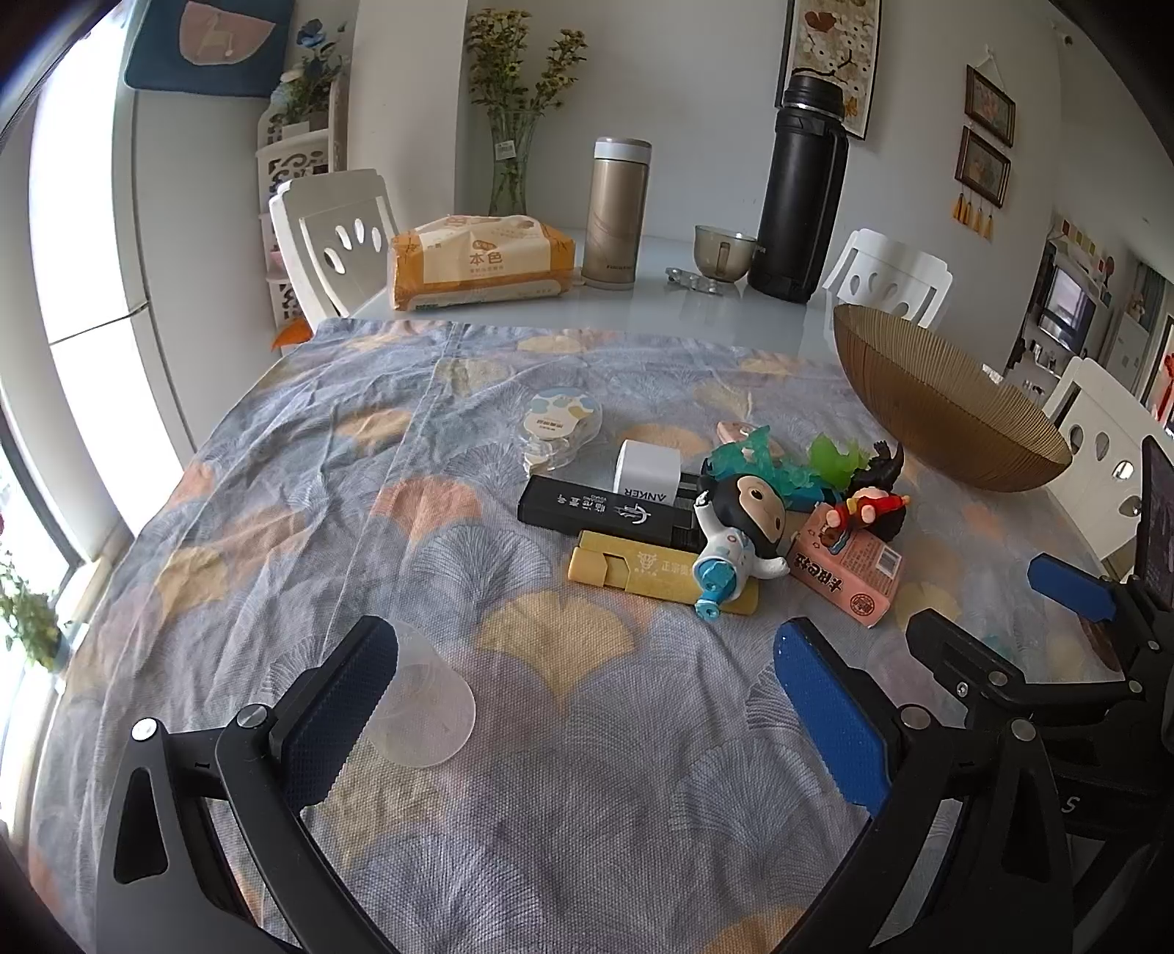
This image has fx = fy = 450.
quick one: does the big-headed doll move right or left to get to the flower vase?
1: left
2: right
1
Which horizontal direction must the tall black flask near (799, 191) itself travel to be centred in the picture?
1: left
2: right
1
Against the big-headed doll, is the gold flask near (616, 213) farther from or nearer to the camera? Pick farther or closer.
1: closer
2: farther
2
